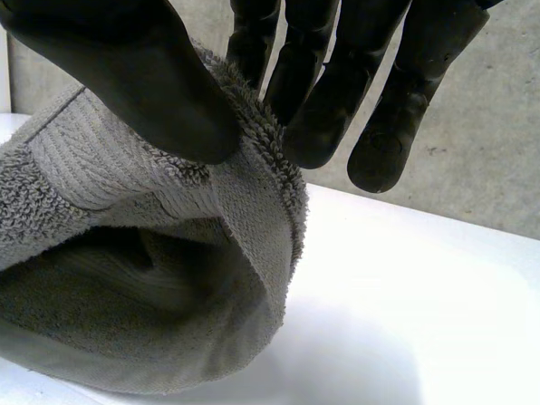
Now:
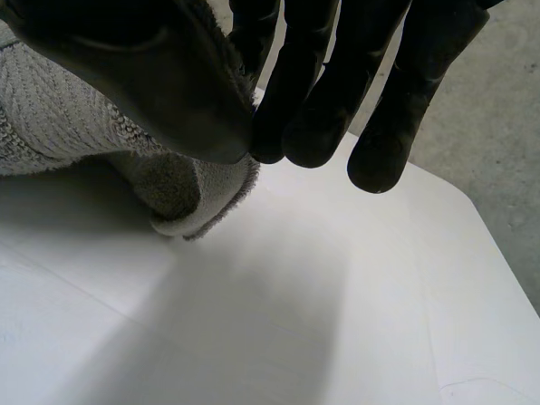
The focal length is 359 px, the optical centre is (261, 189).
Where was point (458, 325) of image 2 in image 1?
out of view
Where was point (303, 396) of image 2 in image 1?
out of view
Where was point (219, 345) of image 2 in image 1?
out of view
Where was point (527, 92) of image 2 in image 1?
out of view
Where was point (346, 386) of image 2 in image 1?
out of view
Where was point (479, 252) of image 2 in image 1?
out of view
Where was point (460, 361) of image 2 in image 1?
out of view
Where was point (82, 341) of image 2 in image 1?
out of view
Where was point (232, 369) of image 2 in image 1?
out of view
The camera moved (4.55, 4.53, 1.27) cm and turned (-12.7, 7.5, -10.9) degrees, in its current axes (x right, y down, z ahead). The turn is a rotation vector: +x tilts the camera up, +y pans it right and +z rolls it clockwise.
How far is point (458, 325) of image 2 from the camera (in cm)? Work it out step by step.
Match in image 1: out of view, so can't triangulate
Estimated depth ≈ 26.6 cm
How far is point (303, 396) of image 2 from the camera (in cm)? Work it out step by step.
Match in image 1: out of view, so can't triangulate
Estimated depth ≈ 16.7 cm
